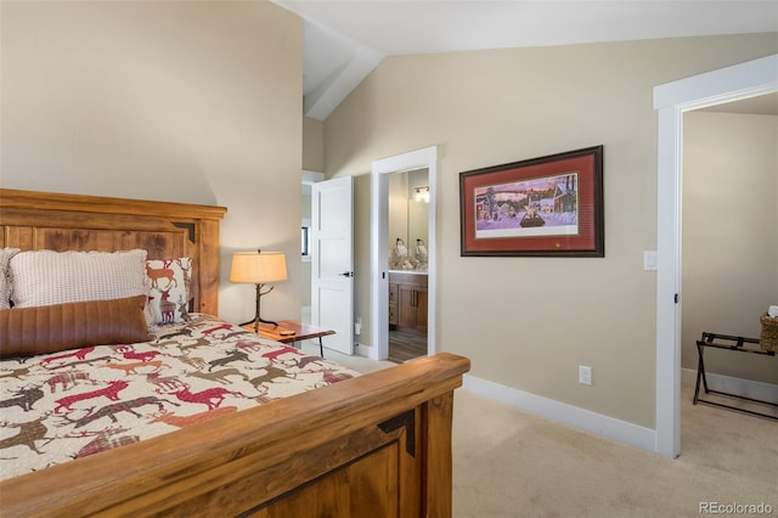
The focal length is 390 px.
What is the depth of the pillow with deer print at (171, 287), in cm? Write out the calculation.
Edges: (168, 259), (168, 324)
Physical size ~ 36.8 cm
Apparent size = 324 - 259 = 65 px
Distance from the camera = focal length * physical size / apparent size = 390 * 36.8 / 65 = 220.8 cm
